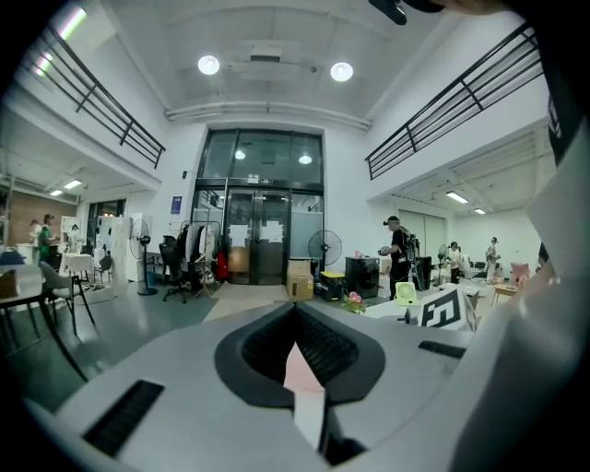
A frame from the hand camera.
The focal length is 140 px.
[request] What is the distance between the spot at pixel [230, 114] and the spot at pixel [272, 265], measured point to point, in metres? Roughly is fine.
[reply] 5.1 m.
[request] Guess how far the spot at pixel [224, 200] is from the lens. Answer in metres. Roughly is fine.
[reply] 3.7 m.
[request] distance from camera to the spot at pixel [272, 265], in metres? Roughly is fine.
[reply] 3.8 m.
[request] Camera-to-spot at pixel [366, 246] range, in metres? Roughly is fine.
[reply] 3.9 m.
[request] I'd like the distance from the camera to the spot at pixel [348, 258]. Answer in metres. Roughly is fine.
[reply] 3.3 m.
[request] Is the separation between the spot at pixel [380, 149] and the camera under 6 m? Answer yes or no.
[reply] Yes.
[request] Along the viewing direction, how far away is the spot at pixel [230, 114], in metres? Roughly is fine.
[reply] 3.5 m.
